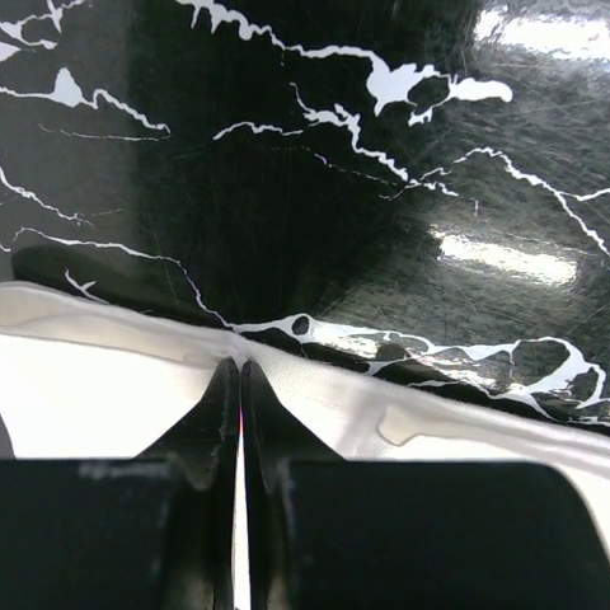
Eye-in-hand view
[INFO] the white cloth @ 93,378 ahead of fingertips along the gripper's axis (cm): 1
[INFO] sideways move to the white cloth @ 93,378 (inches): 2 left
